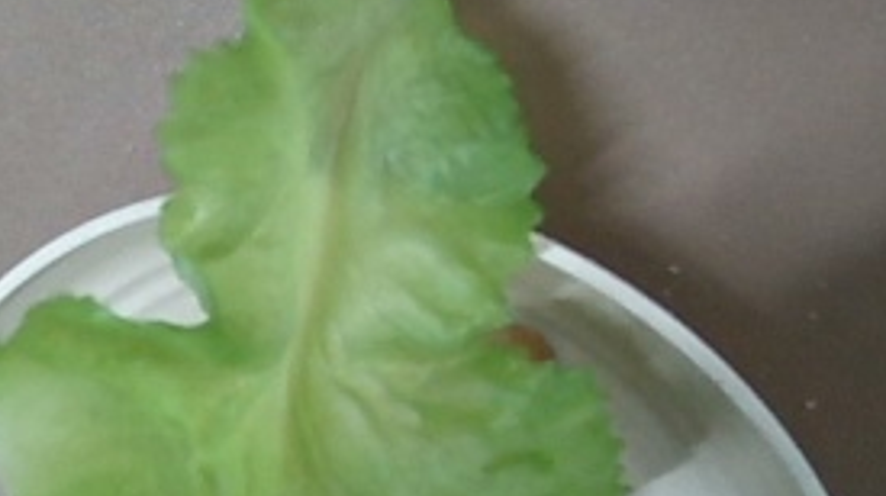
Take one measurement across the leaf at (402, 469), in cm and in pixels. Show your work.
Actual size ≈ 7.9 cm
Opposite edges: (8, 495), (618, 455)
Size in pixels = √((618 − 8)² + (495 − 455)²) = 611 px
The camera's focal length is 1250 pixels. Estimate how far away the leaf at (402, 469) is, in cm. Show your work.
Distance = focal length × actual size ÷ size in pixels = 1250 × 7.9 ÷ 611 = 16.2 cm
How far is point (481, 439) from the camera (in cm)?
16.2
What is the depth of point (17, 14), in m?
0.24
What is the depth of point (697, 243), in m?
0.22
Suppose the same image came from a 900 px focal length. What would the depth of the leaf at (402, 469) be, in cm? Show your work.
Distance = focal length × actual size ÷ size in pixels = 900 × 7.9 ÷ 611 = 11.6 cm
